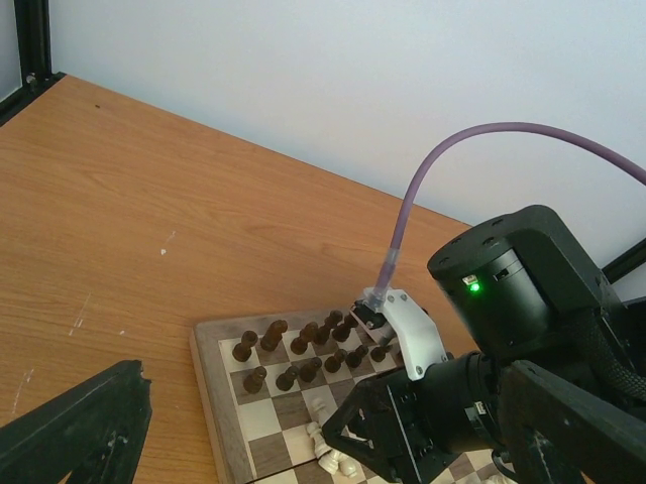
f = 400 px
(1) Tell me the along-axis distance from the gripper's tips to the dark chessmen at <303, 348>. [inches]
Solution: 9.4 inches
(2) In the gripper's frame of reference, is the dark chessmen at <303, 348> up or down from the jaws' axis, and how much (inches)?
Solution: 7.3 inches down
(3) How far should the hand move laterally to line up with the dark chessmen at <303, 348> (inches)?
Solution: 0.8 inches left
